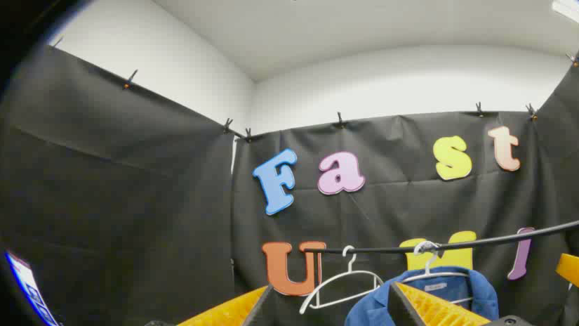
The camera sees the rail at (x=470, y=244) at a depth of 30 centimeters.
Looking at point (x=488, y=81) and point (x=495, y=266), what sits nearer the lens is point (x=495, y=266).
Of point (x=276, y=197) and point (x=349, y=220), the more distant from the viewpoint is point (x=276, y=197).
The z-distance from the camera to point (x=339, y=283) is 79 centimeters.
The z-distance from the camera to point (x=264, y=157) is 118 centimeters.
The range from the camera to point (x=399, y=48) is 200 centimeters.
